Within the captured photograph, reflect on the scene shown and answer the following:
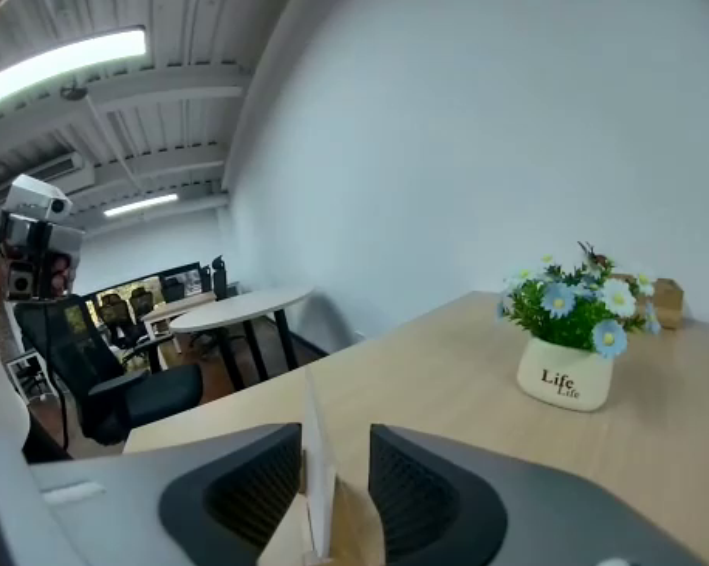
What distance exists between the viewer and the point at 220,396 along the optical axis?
1.73m

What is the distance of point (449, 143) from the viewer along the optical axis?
28.47 inches

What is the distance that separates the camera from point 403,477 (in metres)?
0.07

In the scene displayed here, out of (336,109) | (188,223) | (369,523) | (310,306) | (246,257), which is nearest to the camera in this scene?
(369,523)

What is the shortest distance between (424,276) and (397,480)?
0.95 meters

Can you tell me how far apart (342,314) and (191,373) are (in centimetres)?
104.4

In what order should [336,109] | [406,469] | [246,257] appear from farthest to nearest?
[246,257] → [336,109] → [406,469]

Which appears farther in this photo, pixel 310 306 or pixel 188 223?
pixel 188 223

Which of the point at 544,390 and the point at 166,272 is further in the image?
the point at 166,272

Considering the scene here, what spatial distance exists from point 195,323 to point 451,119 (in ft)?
4.71

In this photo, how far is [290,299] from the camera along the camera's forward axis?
49.73 inches

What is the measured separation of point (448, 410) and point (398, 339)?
0.793ft

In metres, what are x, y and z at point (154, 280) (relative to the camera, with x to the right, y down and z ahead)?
(-4.369, -0.171, 4.090)

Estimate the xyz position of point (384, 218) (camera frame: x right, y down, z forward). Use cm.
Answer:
(14.1, -29.9, 108.3)

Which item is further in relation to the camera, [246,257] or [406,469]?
[246,257]

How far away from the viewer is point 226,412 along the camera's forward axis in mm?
316

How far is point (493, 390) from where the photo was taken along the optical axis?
0.900 feet

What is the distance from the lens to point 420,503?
0.06m

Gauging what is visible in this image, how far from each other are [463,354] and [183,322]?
145.9 centimetres

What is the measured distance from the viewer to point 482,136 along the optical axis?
63.0 centimetres

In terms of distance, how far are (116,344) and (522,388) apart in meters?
4.84

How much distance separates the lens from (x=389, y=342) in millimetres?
488

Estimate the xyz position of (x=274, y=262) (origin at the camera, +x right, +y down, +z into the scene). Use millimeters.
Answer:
(-932, -259, 2653)
